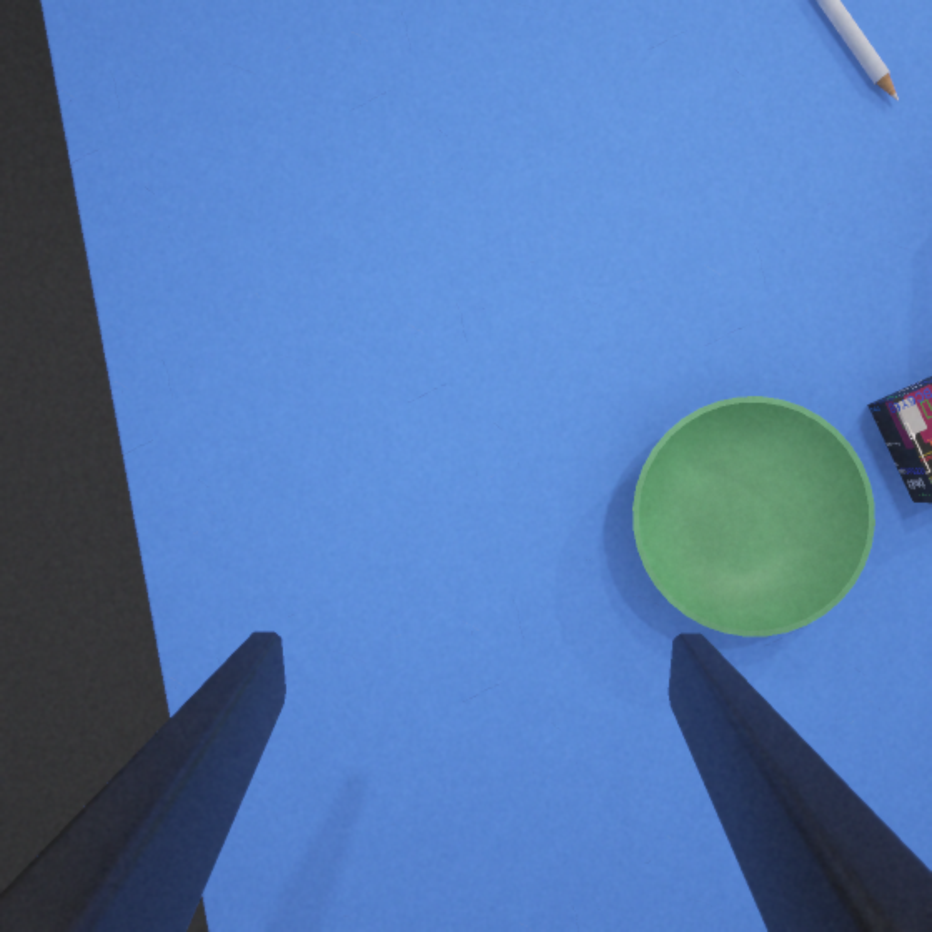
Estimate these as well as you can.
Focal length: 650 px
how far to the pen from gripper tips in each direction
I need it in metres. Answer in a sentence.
Reaching the pen means the fingers travel 0.199 m right, 0.191 m up and 0.283 m forward.
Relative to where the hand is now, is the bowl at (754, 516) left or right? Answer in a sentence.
Aligning the TCP with the bowl requires a shift to the right.
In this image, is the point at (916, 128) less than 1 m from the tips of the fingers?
Yes
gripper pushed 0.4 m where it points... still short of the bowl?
No
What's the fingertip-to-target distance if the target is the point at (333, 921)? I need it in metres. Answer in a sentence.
The separation between the fingertips and the point at (333, 921) measures 0.313 m.
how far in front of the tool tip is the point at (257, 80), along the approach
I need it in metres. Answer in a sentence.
The forward offset of the point at (257, 80) from the gripper's fingertips along the tool axis is 0.288 m.
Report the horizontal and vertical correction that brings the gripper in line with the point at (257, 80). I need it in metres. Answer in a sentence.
The lateral and vertical move bringing the gripper in line with the point at (257, 80) is 0.120 m left and 0.177 m up.
